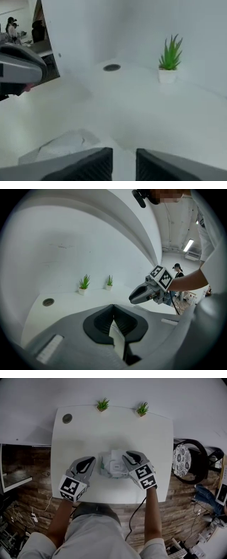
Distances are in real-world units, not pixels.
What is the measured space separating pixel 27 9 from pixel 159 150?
5.694m

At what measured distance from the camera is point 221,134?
0.587ft

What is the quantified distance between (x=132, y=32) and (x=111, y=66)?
0.522 ft

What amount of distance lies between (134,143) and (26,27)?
5575 millimetres

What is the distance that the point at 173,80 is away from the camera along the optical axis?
0.331m

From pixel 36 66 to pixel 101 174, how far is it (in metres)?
0.153

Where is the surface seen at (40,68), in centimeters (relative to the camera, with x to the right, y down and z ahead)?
(-10.1, -2.9, 16.3)

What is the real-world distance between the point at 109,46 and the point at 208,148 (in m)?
0.585

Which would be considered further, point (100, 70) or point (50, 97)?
point (100, 70)

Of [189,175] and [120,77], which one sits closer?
[189,175]

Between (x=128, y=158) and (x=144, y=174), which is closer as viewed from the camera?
(x=144, y=174)

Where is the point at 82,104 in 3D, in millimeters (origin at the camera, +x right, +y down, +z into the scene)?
(-79, 36, 319)

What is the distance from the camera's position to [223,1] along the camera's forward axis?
6.77 inches

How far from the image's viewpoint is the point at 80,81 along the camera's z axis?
428 mm

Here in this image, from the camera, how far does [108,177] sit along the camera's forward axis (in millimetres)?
101

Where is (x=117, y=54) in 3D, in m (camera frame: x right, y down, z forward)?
(0.019, -0.174, 0.595)

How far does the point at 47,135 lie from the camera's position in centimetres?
24.5

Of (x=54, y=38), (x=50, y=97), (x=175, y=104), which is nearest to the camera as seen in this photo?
(x=175, y=104)

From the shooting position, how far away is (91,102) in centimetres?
32.2

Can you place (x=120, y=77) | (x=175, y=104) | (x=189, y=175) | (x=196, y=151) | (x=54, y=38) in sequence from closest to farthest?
(x=189, y=175) < (x=196, y=151) < (x=175, y=104) < (x=120, y=77) < (x=54, y=38)

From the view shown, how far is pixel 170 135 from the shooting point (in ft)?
0.677

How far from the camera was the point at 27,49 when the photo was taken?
0.191m

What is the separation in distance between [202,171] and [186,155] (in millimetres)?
134
